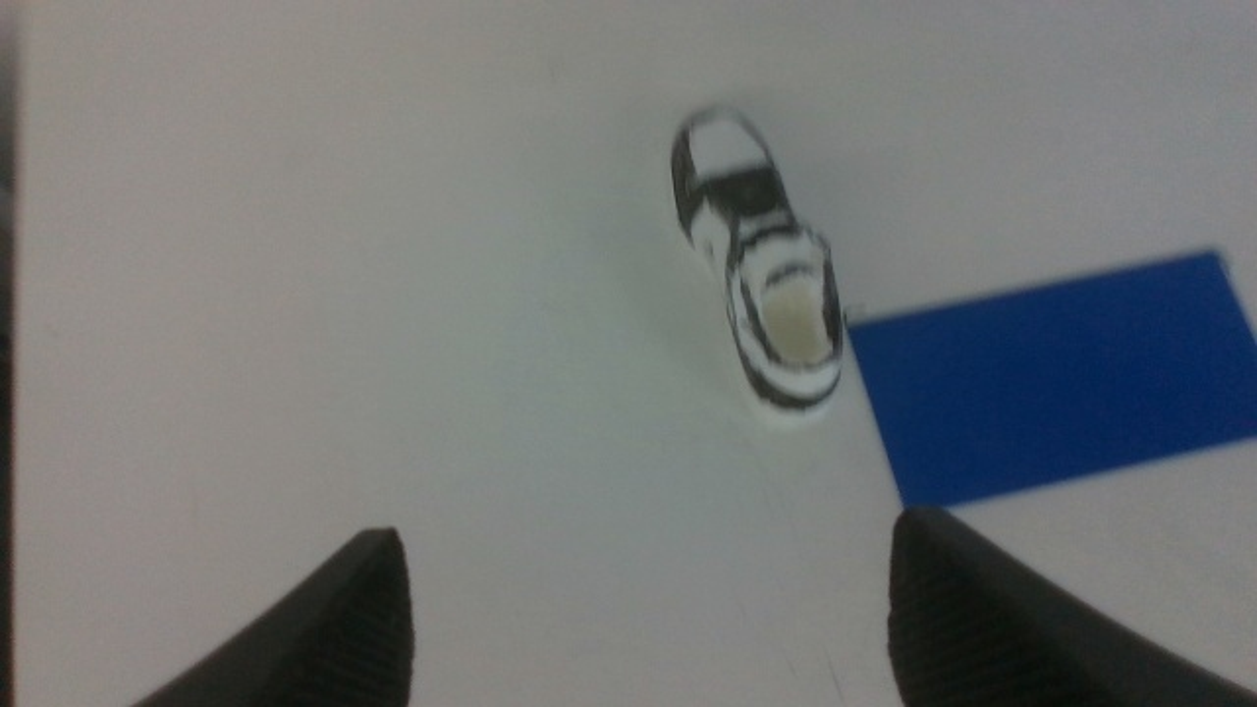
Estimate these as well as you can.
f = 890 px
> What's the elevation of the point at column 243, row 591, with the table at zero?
0.0in.
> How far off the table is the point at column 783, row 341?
2.4in.
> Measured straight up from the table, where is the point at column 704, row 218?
1.6in.
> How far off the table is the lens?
16.2in.
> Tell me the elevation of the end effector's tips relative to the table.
11.4in.
